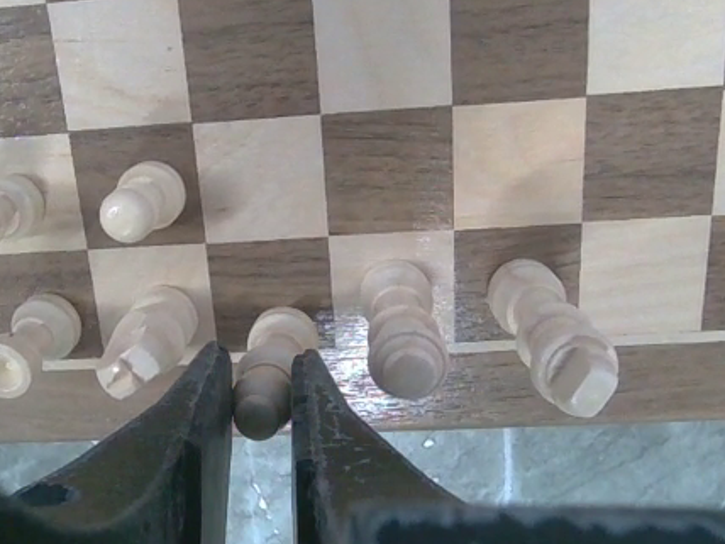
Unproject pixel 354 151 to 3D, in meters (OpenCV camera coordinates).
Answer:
(-0.002, -0.029, 0.175)

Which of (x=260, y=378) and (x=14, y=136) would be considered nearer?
(x=260, y=378)

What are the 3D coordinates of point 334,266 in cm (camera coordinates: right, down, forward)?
(-0.7, -0.1, 18.3)

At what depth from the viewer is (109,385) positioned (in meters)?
0.15

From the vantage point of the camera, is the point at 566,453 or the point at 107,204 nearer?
the point at 107,204

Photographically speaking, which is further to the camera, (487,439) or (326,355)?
(487,439)

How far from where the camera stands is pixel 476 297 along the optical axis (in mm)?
187

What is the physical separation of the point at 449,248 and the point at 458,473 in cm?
8.3

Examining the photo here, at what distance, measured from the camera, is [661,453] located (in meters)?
0.23

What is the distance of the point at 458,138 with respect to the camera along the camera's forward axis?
17.5 centimetres

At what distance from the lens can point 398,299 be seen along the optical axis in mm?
168

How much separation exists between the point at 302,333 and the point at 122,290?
1.96 inches

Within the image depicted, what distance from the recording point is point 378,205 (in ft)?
0.59

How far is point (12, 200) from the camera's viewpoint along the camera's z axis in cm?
16.5

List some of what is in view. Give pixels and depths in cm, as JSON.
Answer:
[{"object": "board", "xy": [529, 33], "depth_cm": 16.8}]

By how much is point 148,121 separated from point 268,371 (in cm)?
7.0

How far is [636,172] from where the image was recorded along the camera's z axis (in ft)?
0.58

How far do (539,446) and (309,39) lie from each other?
13.9 centimetres
